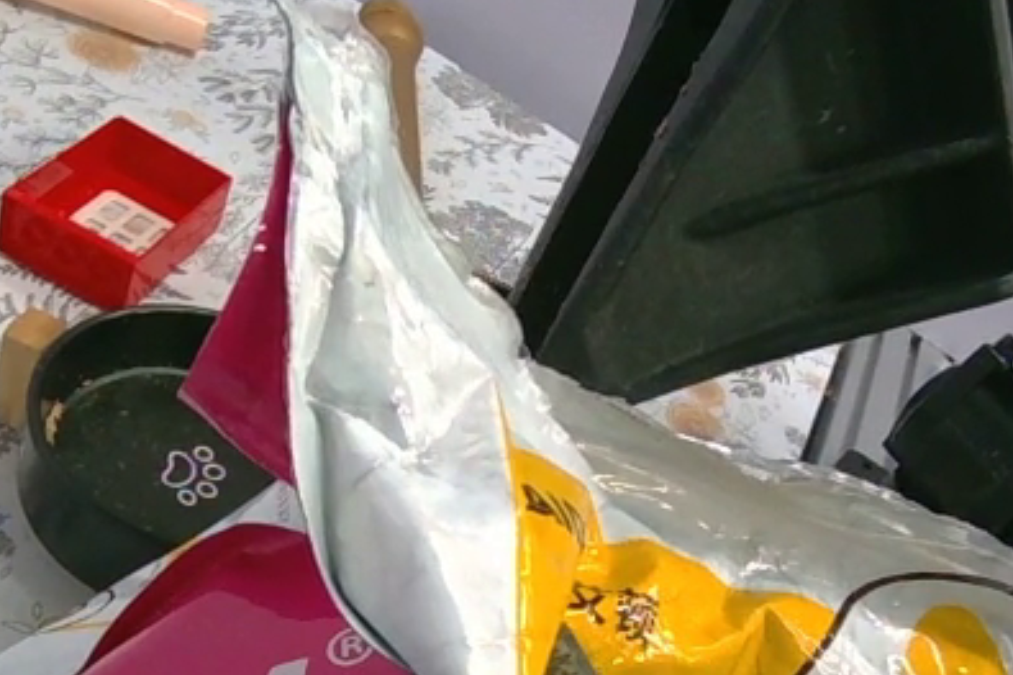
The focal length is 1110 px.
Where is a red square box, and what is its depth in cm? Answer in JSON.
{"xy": [121, 170], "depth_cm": 55.2}
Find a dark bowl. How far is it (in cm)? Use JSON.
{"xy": [137, 476], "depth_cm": 41.4}
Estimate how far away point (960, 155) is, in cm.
16.8
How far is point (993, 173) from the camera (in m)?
0.167
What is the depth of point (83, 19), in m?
0.640
